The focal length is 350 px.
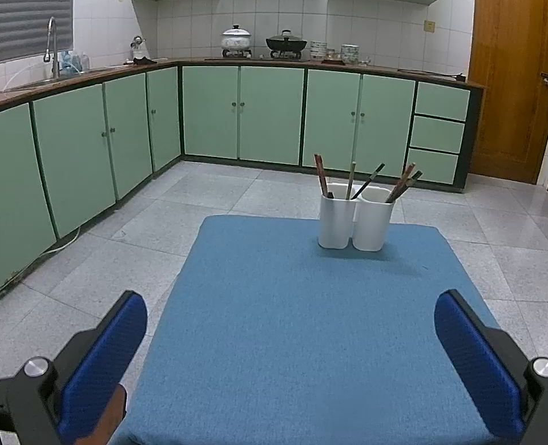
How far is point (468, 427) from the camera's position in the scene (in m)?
0.359

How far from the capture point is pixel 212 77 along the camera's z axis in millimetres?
2345

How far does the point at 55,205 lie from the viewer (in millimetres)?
1461

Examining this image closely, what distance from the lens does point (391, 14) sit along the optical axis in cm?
228.0

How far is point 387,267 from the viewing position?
0.690 m

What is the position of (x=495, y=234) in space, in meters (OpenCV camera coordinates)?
(1.308, 0.093, 1.787)

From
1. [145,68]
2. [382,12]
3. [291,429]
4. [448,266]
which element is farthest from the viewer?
[382,12]

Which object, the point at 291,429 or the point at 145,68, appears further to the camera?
the point at 145,68

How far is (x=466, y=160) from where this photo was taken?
2.167m

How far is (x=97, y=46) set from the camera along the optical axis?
2.108 m

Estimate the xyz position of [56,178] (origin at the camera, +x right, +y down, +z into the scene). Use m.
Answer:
(-1.042, -0.192, 1.436)

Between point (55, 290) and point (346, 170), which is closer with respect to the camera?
point (55, 290)

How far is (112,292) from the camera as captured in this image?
132.5 cm

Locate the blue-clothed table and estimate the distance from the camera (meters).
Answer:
(318,338), 0.524 meters

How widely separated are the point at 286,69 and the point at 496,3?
1849mm

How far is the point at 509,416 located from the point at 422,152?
2.426 m

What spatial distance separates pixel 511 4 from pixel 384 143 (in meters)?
1.705

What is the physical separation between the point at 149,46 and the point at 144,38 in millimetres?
128
